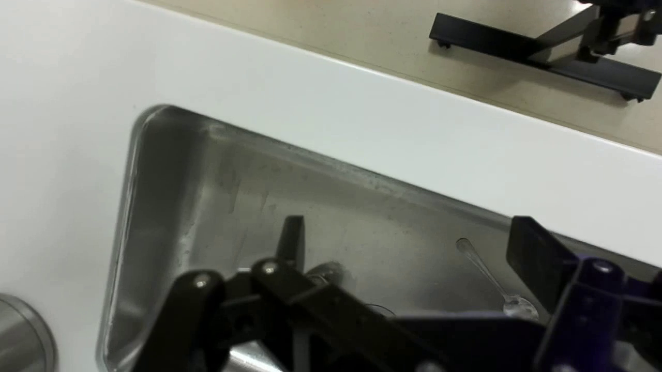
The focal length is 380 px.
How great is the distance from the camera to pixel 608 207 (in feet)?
1.192

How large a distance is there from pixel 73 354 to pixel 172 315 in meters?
0.582

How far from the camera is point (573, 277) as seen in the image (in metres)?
0.109

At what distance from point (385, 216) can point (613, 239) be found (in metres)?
0.276

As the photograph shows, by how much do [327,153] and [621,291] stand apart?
0.317 meters

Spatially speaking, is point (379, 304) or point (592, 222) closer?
point (592, 222)

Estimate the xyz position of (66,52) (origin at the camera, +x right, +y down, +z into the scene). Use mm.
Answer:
(-305, -155, 435)

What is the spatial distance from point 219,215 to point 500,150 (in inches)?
17.13

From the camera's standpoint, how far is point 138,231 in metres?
0.519

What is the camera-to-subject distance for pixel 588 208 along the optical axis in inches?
14.44

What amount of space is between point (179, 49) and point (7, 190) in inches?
12.30

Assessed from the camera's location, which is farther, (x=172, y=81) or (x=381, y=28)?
(x=381, y=28)

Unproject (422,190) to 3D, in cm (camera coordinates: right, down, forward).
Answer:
(9.6, 0.3, 40.9)

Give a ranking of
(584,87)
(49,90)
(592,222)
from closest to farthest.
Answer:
1. (592,222)
2. (49,90)
3. (584,87)

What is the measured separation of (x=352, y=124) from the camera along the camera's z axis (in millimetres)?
392

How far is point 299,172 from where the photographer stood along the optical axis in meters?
0.576

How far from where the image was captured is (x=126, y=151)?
0.450 meters

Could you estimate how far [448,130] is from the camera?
375 millimetres

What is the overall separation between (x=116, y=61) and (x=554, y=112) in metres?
1.210

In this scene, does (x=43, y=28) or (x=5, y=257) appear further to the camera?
(x=5, y=257)

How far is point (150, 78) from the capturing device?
0.422 m

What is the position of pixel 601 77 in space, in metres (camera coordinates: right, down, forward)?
(0.736, -0.302, 1.043)

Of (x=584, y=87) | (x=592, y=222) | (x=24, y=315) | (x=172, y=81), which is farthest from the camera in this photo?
(x=584, y=87)
